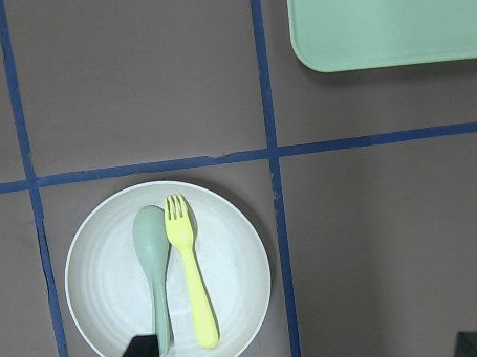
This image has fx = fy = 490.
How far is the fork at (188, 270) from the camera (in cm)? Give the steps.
Actual span ≈ 15.5 cm
Endpoints: (170, 196), (208, 347)
Apparent span = sqrt((208 - 170)^2 + (347 - 196)^2) = 156 px
Distance from the camera = focal length * actual span / apparent span = 490 * 15.5 / 156 = 48.7 cm
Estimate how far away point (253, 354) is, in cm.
51.0
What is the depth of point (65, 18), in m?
0.46
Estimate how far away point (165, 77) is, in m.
0.47
